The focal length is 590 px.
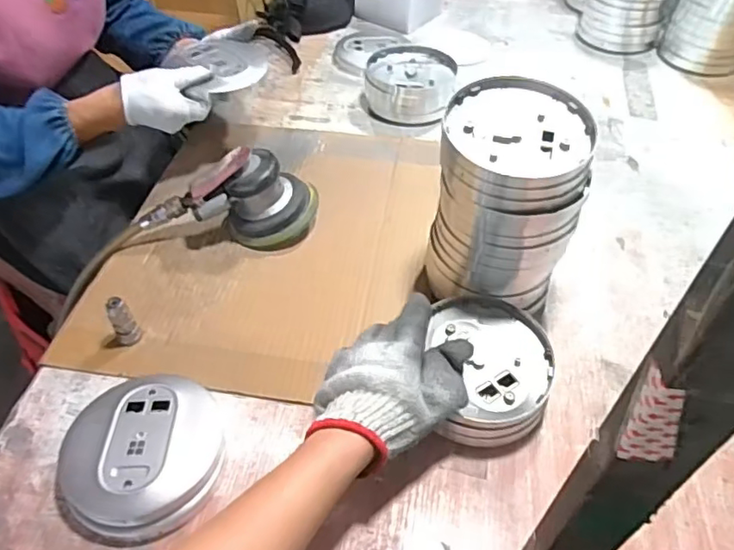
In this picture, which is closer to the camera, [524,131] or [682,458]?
[682,458]

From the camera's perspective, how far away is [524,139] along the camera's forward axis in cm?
53.6

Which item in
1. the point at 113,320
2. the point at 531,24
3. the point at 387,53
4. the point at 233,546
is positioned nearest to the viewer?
the point at 233,546

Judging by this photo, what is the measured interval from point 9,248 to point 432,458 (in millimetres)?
644

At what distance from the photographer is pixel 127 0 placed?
2.823 feet

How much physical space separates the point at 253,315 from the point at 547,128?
13.83 inches

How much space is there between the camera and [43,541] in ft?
1.590

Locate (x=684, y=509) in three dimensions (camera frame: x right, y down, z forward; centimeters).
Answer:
(26.7, 19.7, 49.9)

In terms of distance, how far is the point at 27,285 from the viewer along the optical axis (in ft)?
3.245

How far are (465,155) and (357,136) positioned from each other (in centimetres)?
35.7

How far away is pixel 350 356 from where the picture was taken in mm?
504

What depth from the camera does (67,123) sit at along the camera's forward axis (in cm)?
68.1

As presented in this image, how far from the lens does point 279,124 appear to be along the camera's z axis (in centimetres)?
86.4

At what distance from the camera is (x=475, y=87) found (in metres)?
0.561

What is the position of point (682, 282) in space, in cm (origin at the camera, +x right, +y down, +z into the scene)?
(36.0, 0.8, 67.2)

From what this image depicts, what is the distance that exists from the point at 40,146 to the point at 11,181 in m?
0.063

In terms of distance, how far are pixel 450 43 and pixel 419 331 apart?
65.2 centimetres

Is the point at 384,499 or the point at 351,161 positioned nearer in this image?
the point at 384,499

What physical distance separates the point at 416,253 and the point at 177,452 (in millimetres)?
333

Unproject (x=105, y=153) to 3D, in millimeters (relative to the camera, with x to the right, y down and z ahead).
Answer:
(-369, -172, 832)

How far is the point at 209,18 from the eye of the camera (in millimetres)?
1486

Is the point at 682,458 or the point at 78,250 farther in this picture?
the point at 78,250

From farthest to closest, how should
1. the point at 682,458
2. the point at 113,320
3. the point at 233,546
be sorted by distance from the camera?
1. the point at 113,320
2. the point at 233,546
3. the point at 682,458
